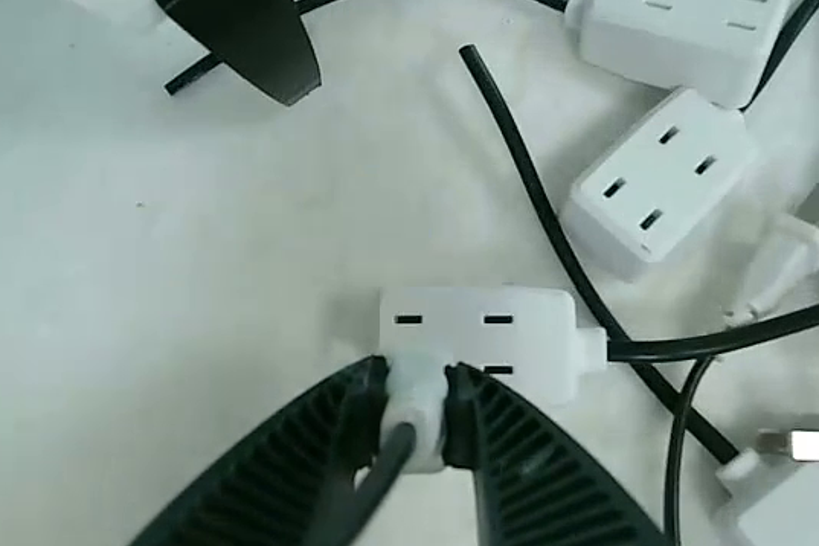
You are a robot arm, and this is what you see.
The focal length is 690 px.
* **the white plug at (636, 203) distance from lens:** 17.2 centimetres
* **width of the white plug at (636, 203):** 2.8 centimetres
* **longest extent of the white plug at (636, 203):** 5.2 centimetres
